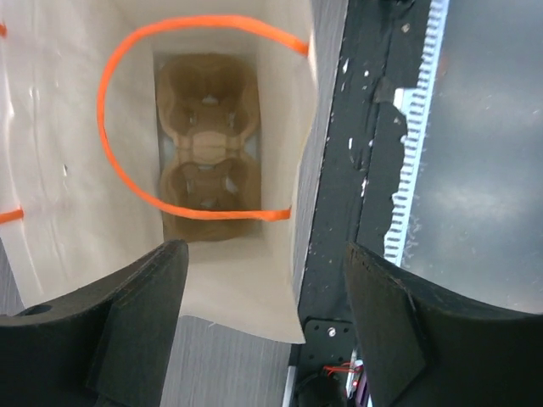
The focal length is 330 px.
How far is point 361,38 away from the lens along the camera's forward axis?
40.9 cm

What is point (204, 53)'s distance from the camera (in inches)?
13.81

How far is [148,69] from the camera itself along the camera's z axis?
12.90 inches

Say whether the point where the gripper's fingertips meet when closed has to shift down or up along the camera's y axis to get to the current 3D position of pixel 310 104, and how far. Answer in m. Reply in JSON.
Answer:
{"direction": "up", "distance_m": 0.065}

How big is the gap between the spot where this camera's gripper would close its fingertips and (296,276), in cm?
29.3

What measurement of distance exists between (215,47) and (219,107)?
6.8cm

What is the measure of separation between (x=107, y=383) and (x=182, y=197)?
309mm

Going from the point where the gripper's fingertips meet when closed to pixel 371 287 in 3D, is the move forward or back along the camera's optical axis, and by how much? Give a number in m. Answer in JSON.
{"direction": "back", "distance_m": 0.039}

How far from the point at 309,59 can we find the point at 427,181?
0.349 meters

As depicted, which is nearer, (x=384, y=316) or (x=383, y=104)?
(x=384, y=316)

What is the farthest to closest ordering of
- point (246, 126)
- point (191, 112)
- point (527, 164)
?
point (527, 164), point (191, 112), point (246, 126)

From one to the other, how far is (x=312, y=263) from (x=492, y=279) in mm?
263

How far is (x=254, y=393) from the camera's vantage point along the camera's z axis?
437 mm

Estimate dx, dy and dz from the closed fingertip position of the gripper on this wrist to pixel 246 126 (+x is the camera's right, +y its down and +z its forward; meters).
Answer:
(-0.024, -0.101, 0.202)

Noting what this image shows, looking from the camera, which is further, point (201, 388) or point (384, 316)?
point (201, 388)

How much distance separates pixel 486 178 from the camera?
0.449 metres

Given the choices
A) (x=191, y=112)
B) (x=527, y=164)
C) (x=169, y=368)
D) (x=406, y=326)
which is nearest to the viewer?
(x=406, y=326)

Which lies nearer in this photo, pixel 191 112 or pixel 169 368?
pixel 191 112

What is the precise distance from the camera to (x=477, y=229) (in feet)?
1.491

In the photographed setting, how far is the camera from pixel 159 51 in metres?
0.337

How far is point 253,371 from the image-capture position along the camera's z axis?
17.08 inches

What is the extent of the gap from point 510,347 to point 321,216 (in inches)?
14.82

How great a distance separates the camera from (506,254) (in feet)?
1.519

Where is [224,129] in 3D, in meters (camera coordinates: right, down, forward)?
(-0.056, -0.089, 0.388)

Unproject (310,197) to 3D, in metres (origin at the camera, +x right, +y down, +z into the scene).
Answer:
(0.048, -0.010, 0.422)

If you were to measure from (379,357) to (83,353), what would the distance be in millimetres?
81

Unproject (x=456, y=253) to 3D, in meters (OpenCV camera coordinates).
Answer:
(0.254, 0.066, 0.454)
